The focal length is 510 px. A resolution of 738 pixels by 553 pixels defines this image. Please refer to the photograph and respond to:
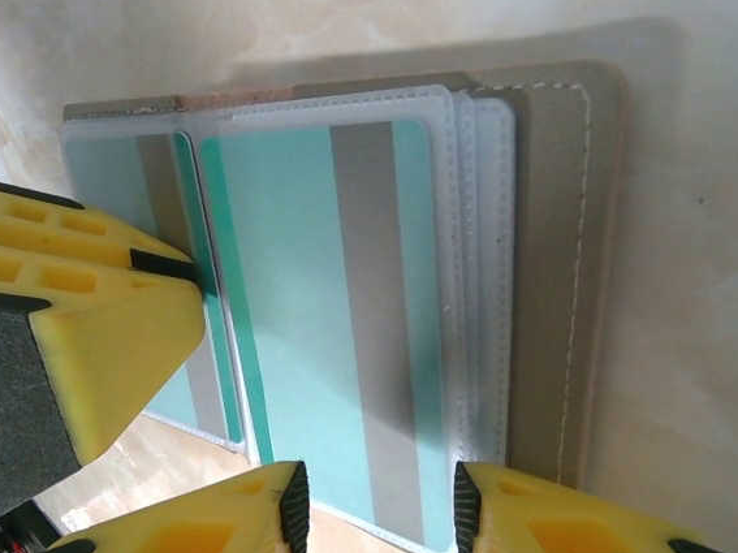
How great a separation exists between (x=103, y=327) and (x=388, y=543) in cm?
8.8

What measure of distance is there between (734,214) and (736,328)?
0.054 ft

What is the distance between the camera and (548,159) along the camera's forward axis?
0.080 metres

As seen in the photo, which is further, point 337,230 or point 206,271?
point 206,271

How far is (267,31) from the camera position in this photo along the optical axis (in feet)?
0.348

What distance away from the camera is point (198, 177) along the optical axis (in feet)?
0.389

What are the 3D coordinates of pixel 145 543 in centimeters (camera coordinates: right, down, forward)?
(-2.9, 3.4, 6.4)

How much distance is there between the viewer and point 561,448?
0.092 meters

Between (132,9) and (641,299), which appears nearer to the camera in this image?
(641,299)

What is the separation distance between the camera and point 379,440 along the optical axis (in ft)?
0.356

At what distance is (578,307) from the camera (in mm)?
83

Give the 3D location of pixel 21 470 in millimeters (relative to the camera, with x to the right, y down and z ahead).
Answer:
(-65, 37, 95)

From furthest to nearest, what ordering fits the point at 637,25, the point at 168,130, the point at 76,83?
the point at 76,83, the point at 168,130, the point at 637,25

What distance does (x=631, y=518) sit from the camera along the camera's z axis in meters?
0.066

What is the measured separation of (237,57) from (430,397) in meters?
0.083

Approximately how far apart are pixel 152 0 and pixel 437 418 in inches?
4.61

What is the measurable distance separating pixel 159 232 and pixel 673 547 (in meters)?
0.127

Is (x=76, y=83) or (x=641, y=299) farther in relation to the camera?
(x=76, y=83)

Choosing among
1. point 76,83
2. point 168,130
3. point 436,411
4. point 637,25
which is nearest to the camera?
point 637,25

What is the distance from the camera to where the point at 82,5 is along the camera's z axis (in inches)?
5.61

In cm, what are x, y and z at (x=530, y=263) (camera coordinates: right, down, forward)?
(2.7, -0.2, 8.6)

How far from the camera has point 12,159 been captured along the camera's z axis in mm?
200

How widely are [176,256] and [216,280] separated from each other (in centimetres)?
1.2
